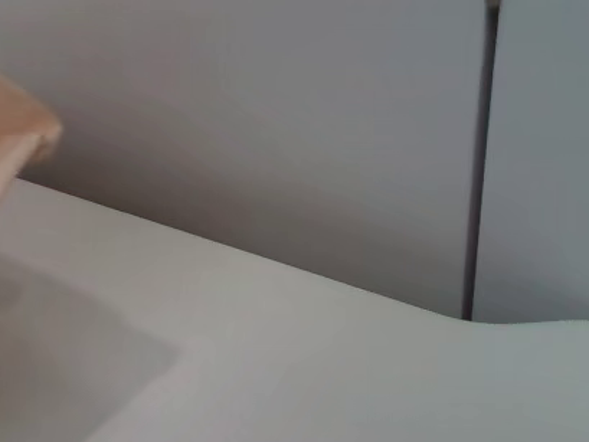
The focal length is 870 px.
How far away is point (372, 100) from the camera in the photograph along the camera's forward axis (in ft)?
1.10

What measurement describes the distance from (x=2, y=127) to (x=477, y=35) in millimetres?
162

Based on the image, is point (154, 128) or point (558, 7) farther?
point (154, 128)

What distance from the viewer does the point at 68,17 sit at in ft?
1.33

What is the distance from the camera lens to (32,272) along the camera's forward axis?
37.1 cm

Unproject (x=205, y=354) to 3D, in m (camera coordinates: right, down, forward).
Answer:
(-0.033, 0.050, 0.322)

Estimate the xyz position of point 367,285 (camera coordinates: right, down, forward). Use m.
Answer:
(0.033, 0.029, 0.388)

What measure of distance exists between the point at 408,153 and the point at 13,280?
173 mm

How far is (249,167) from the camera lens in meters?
0.39

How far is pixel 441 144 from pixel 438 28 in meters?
0.04

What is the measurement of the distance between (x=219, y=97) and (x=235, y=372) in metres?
0.13

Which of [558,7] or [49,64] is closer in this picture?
[558,7]

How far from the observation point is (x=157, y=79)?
39.5 centimetres

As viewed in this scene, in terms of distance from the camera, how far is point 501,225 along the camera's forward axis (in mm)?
333

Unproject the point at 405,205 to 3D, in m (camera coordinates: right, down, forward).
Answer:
(0.045, -0.006, 0.354)

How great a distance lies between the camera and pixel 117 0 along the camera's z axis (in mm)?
382

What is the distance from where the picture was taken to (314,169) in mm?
370

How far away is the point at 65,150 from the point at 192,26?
0.423 ft

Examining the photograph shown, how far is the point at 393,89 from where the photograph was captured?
32.8 centimetres

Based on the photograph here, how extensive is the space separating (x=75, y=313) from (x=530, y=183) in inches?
7.15
